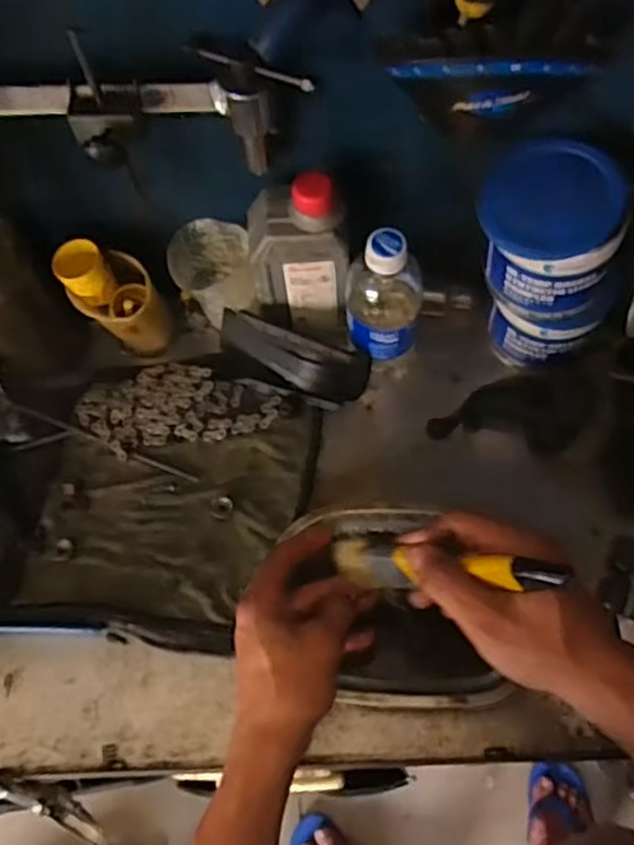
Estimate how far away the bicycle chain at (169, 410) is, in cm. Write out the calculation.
Opposite edges: (80, 427), (280, 395)
Real size ≈ 18.2 cm
Size in pixels = √((280 - 80)² + (427 - 395)²) = 203 px
Focal length ≈ 740 px
Depth = focal length × real size / size in pixels = 740 × 18.2 / 203 = 66.3 cm
